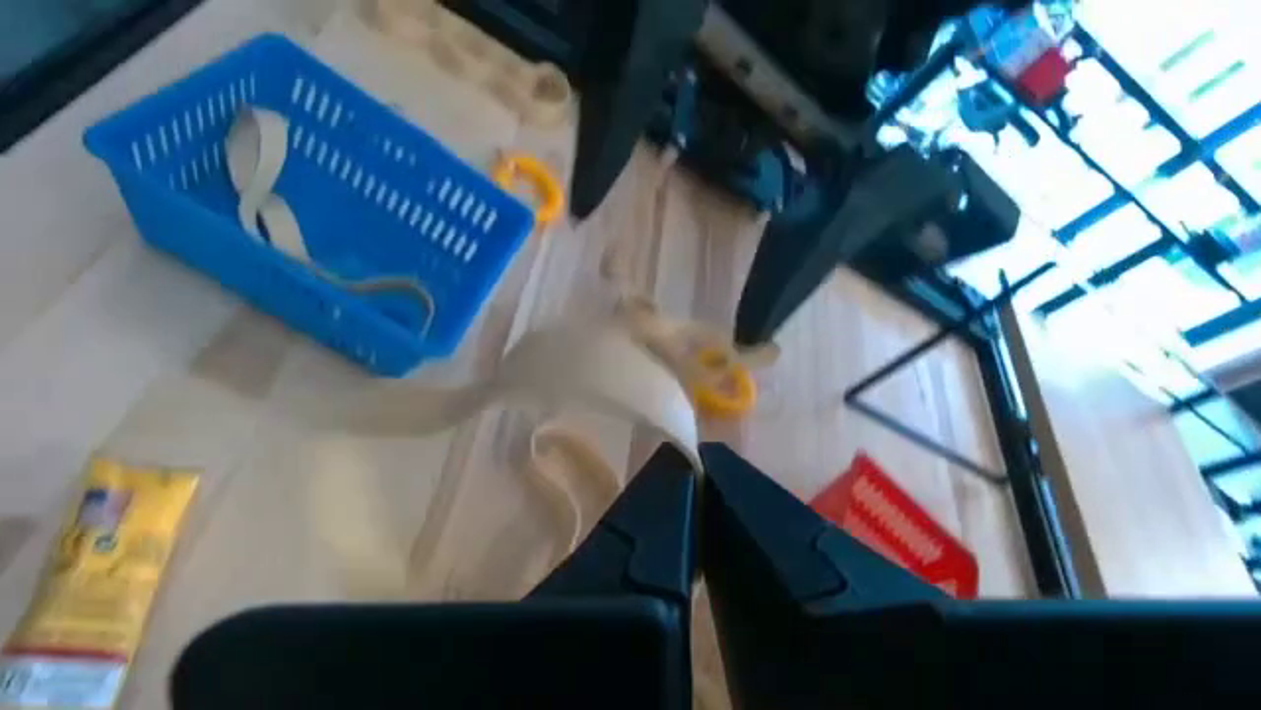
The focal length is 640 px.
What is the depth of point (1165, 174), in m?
2.68
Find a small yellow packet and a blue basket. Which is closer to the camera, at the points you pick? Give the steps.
Small yellow packet: pixel (67, 653), depth ≈ 18.9 cm
Blue basket: pixel (404, 215), depth ≈ 35.4 cm
Compare the depths: 18.9 < 35.4
Answer: small yellow packet
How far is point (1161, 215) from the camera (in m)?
2.56
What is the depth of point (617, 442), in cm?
37.1
